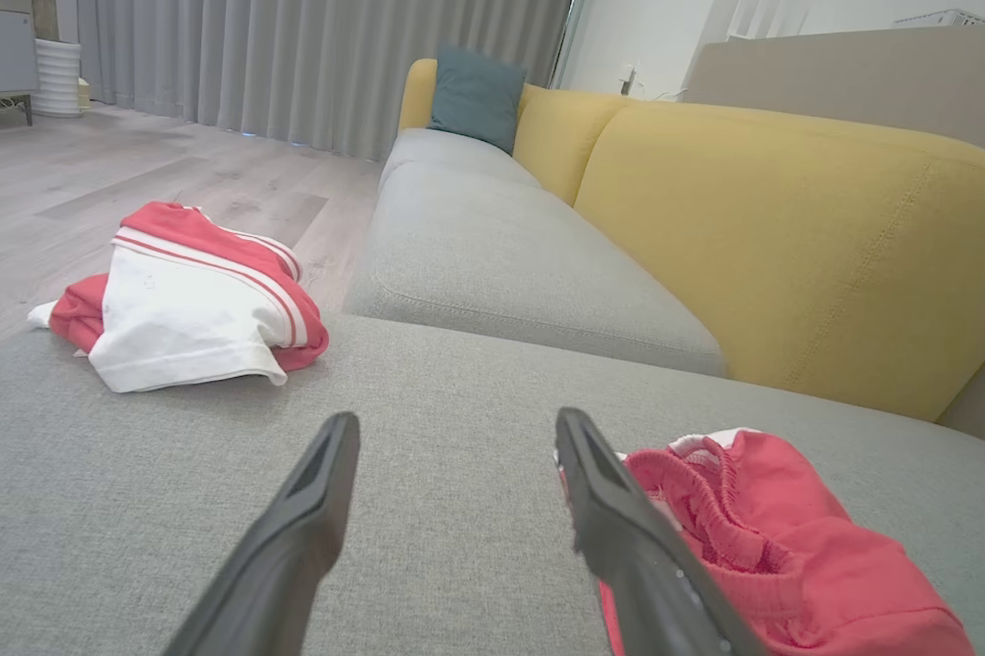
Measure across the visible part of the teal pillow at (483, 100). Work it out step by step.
Actual size ~ 43.5 cm
Opposite edges: (436, 88), (518, 109)
Size in pixels = sqrt((518 - 436)**2 + (109 - 88)**2) = 85 px
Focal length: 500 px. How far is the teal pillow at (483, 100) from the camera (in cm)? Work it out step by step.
Distance = focal length * actual size / size in pixels = 500 * 43.5 / 85 = 255.9 cm
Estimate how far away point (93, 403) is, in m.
0.291
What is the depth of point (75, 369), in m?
0.317
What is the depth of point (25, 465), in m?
0.243
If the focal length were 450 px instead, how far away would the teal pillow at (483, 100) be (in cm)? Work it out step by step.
Distance = focal length * actual size / size in pixels = 450 * 43.5 / 85 = 230.3 cm
